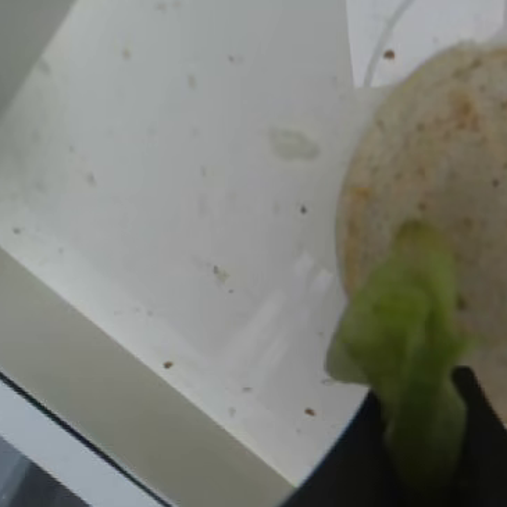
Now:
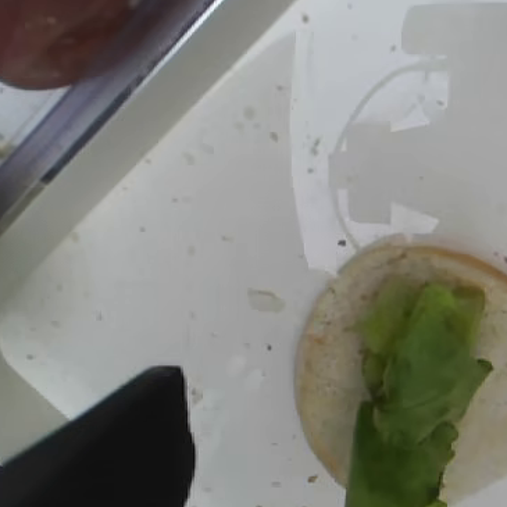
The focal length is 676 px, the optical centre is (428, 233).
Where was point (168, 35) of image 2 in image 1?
out of view
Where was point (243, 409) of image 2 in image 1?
[278, 290]
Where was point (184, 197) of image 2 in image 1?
[171, 2]
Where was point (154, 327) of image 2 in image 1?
[158, 186]
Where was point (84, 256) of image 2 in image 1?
[58, 94]
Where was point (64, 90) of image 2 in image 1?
out of view
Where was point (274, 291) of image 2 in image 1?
[303, 130]
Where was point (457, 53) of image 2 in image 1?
out of view
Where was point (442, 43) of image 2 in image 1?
out of view
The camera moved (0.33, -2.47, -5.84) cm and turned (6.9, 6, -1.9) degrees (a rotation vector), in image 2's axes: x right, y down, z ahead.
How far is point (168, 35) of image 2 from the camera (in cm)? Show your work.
Match in image 1: out of view, so can't triangulate
Depth ≈ 17.5 cm
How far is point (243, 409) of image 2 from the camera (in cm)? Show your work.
Match in image 1: (278, 290)
Lens distortion: small
Corrected for the turn = (278, 290) rotated by (-6.9, -6, 1.9) degrees = (195, 370)
Disparity in x = 195 - 243 = -48 px
Pixels from centre = 195 - 428 = -233 px
Depth = (focal length · move right - pixels from centre · move ahead) / disparity = (676 · 0.33 - (-233) · (-5.84)) / (-48) = (223.08 - 1360.72) / (-48) = -1137.64 / (-48) = 23.7 cm
